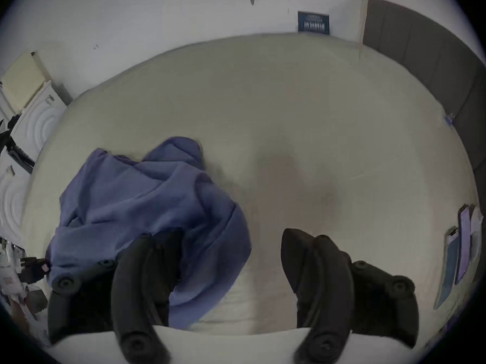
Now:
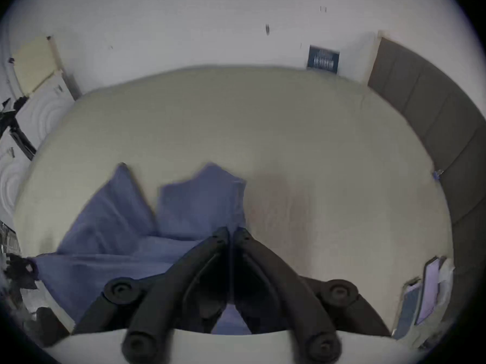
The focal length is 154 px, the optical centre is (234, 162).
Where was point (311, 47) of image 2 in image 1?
[299, 12]
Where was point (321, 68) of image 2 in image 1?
[312, 31]
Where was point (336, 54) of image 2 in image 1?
[326, 17]
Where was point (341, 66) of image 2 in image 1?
[332, 28]
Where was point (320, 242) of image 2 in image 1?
[352, 188]
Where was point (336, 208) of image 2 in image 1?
[361, 148]
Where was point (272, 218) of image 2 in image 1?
[288, 165]
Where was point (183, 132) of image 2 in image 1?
[174, 97]
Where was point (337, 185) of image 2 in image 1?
[355, 125]
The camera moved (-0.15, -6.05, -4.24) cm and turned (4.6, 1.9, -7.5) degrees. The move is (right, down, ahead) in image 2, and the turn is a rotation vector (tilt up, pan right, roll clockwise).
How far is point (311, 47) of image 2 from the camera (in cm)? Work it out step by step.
Same point in image 1: (299, 12)
Lens distortion: too large to triangulate
Depth by eye ≈ 56.3 cm
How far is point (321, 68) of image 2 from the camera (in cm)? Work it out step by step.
Same point in image 1: (312, 31)
Lens distortion: too large to triangulate
Depth by eye ≈ 63.5 cm
